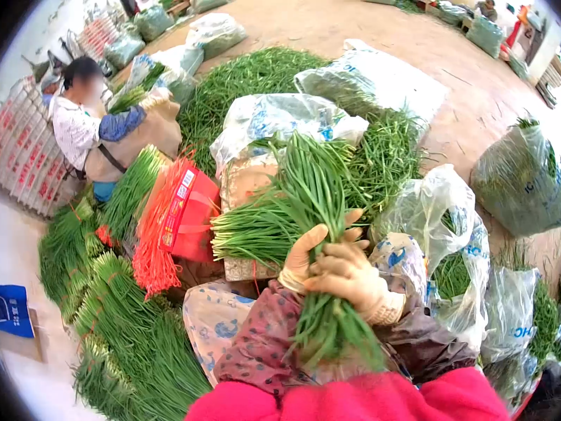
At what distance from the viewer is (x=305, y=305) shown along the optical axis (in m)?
0.298

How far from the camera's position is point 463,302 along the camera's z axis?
0.517 metres

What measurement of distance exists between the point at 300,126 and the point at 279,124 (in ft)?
0.281

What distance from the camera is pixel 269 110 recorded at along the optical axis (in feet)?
2.882

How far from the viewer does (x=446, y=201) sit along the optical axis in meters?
0.525

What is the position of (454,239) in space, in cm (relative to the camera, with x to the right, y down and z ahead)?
(51.5, 8.6, 47.9)

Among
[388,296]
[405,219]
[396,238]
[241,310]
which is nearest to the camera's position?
[388,296]

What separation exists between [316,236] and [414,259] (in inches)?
11.80

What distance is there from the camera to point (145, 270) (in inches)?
20.98

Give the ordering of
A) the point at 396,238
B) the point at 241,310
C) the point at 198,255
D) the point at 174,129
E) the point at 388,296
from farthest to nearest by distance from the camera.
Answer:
the point at 174,129 > the point at 198,255 > the point at 396,238 > the point at 241,310 > the point at 388,296

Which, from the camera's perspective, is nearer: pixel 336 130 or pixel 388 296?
pixel 388 296

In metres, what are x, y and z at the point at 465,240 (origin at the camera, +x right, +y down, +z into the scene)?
(0.561, 0.092, 0.469)

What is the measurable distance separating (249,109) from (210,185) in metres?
0.384

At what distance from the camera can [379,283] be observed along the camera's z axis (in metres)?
0.291

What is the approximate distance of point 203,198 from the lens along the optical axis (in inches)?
26.17

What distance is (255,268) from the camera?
654 mm

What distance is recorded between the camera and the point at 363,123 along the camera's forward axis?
71.5 cm

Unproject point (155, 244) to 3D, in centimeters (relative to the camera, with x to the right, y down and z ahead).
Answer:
(-36.8, 9.9, 55.2)

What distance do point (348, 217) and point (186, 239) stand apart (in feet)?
1.676

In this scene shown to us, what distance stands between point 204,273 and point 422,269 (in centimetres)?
91.0

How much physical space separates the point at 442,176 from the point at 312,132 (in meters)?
0.492

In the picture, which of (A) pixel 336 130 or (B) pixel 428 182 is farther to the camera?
(A) pixel 336 130

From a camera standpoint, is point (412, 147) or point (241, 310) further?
point (412, 147)
